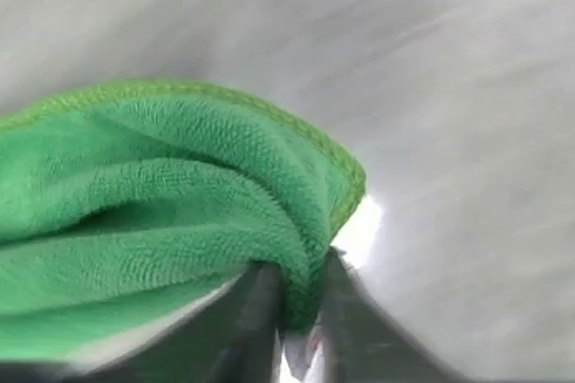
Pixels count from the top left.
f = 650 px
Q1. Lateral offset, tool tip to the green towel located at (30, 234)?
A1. The side-to-side move that centers the gripper on the green towel located at (30, 234) is 9.4 centimeters left.

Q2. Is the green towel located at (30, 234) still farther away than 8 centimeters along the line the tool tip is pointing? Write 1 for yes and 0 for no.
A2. 0

